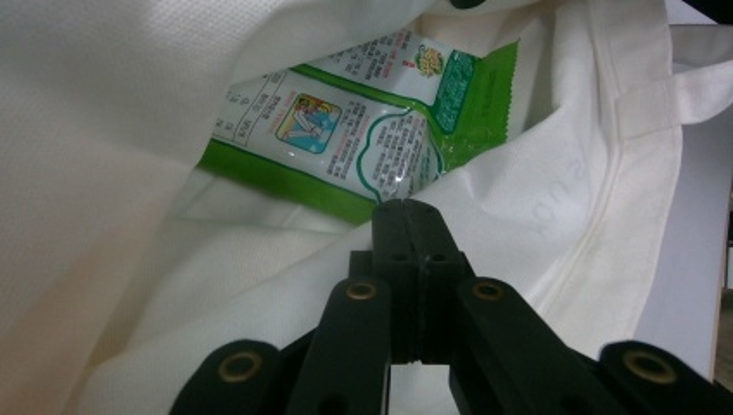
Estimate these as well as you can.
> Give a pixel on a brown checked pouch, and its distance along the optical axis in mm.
I can't tell, because I don't see any brown checked pouch.
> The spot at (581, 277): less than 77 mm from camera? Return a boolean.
false
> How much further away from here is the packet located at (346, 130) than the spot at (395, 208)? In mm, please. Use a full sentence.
From the viewpoint, the packet located at (346, 130) is farther than the spot at (395, 208) by approximately 55 mm.
